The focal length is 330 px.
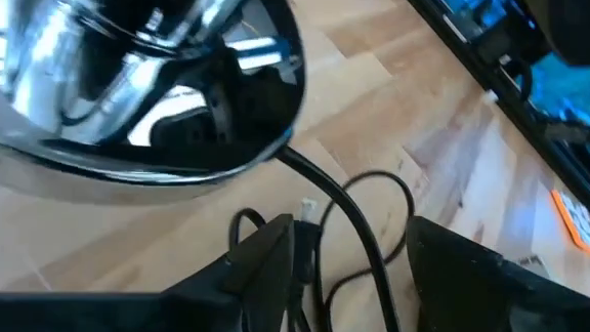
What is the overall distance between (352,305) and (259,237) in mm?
114

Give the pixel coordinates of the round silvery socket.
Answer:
(133, 85)

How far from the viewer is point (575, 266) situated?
1.149 ft

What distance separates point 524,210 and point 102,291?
399mm

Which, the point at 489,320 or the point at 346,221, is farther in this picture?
the point at 346,221

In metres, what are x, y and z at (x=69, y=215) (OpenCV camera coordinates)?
(-0.086, 0.019, 0.129)

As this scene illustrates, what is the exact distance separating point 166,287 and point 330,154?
0.133 metres

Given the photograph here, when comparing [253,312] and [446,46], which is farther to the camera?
[446,46]

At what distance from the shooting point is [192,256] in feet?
0.477

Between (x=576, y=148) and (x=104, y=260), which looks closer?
(x=104, y=260)

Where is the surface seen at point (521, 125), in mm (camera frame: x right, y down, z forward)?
(342, -61, 482)

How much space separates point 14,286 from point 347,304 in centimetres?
13.9

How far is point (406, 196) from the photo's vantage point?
0.821ft

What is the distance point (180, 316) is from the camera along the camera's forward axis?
3.9 cm

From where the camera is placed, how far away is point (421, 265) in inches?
3.43

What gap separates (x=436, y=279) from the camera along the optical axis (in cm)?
7.9

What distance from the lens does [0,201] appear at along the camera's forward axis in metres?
0.121

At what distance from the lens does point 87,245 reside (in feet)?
0.419
